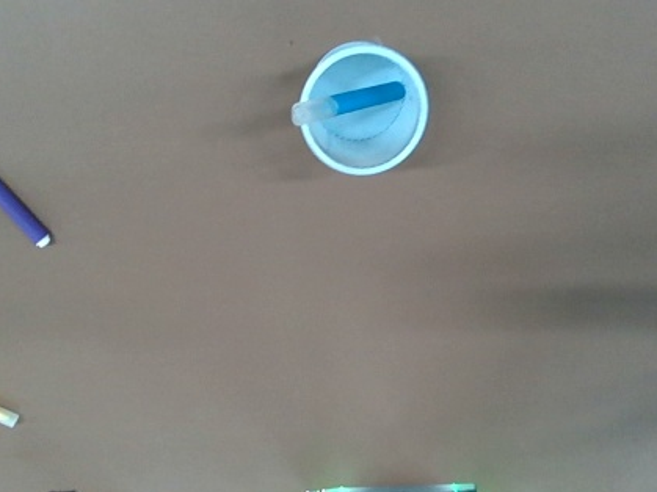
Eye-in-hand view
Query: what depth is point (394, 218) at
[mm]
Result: 568
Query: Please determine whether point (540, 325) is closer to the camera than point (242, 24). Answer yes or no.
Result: no
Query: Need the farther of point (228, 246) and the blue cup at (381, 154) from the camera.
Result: point (228, 246)
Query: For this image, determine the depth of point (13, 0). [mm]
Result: 499
